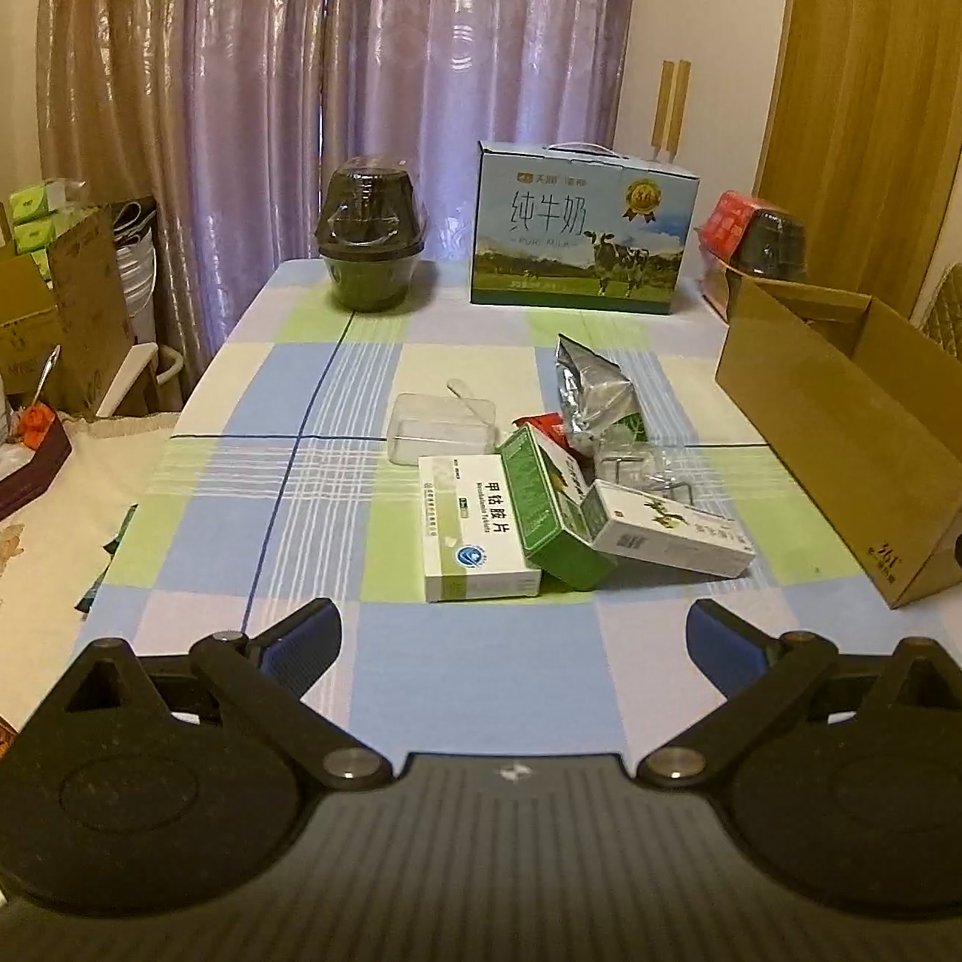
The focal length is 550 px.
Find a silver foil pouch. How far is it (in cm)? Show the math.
Location: (596, 397)
Edges: (559, 401), (631, 381)
Size in pixels = sqrt((631 - 559)^2 + (401 - 381)^2) = 75 px
Actual size: about 6.7 cm
Distance = focal length * actual size / size in pixels = 550 * 6.7 / 75 = 49.1 cm
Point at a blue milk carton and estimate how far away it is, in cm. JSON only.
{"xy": [585, 226], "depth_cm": 63.2}
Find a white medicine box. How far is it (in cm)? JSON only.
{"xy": [472, 527], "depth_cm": 35.6}
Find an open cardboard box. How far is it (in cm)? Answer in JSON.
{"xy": [859, 437], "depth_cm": 38.3}
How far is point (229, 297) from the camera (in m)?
1.515
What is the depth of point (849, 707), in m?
0.080
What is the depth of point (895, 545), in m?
0.348
